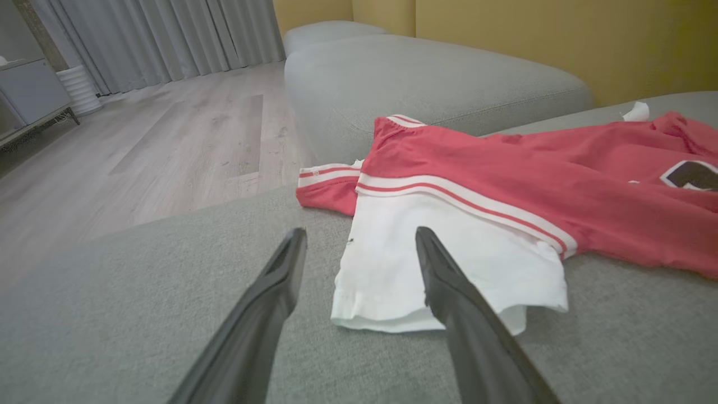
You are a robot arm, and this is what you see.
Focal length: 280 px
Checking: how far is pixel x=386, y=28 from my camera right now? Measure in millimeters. 1603
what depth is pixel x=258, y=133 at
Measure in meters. 1.391
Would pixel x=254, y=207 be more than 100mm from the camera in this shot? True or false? True
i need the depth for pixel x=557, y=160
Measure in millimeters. 178
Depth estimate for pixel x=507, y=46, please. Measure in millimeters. 809
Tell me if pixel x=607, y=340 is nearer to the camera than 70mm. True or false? False
